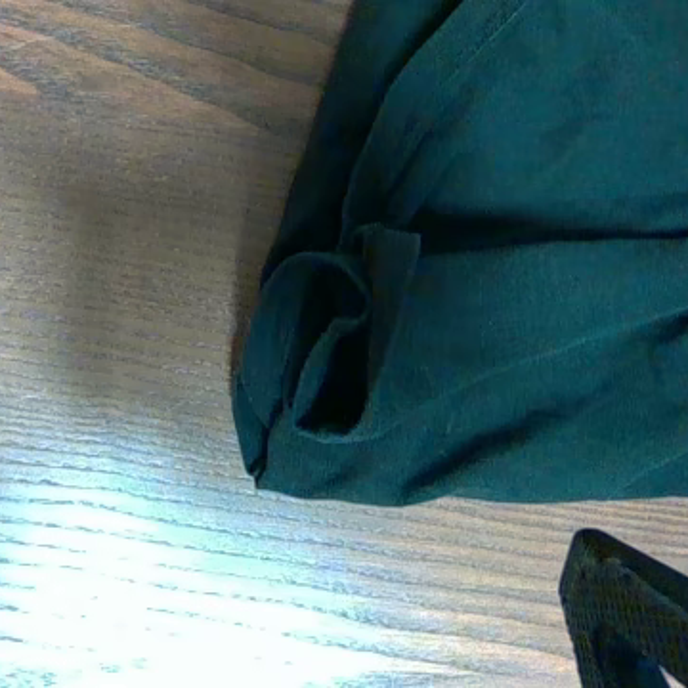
### I'm aiming for the garment seen at [559, 318]: left or right from here?
(1) left
(2) right
2

